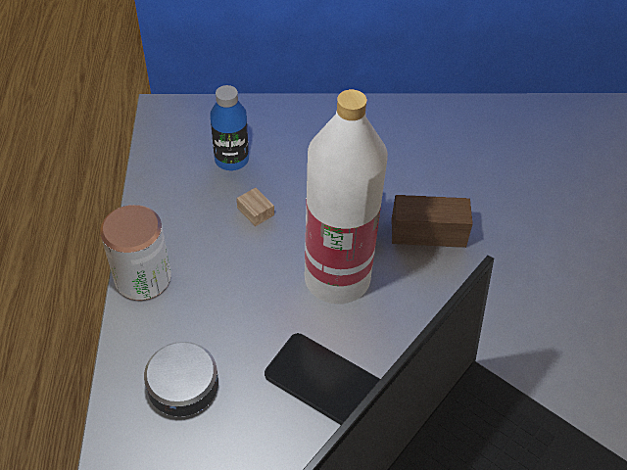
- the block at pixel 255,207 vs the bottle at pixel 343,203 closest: The bottle
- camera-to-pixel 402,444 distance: 883 millimeters
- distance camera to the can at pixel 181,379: 928 millimeters
